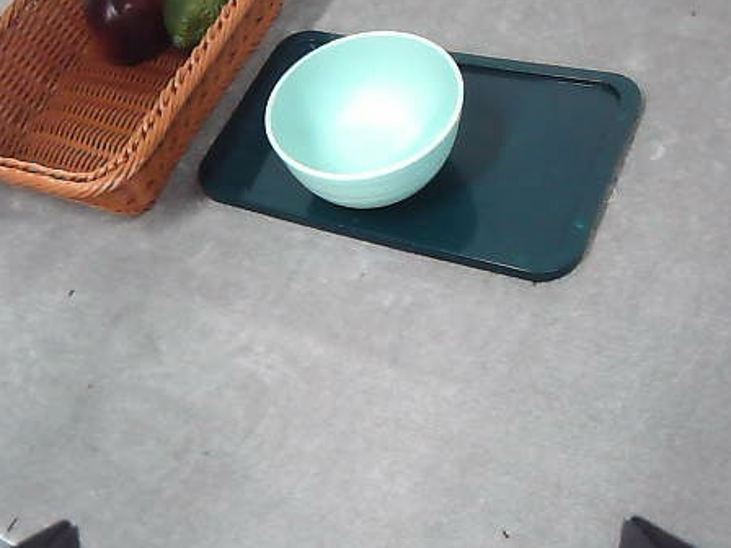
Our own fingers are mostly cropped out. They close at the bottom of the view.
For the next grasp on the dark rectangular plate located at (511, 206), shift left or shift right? Right.
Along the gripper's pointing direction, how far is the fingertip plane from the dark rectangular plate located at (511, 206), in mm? Around 350 millimetres.
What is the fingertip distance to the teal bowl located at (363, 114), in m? Around 0.413 metres.
